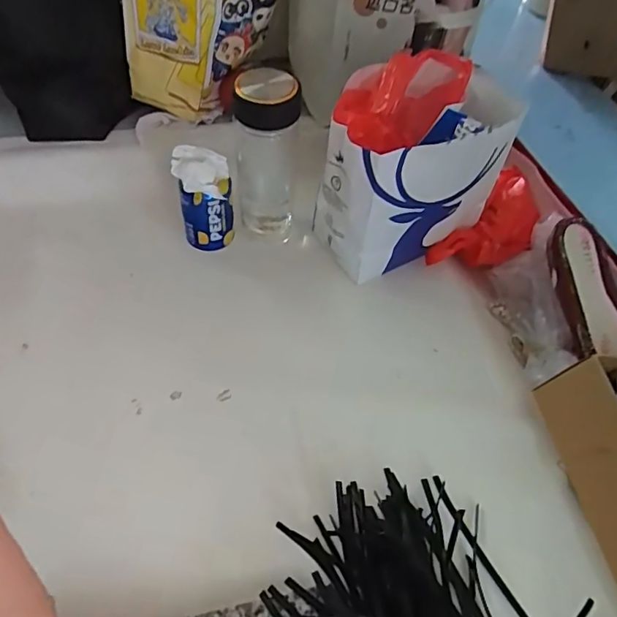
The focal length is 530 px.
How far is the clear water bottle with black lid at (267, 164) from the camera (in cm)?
66.2
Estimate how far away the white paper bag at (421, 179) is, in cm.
66.3
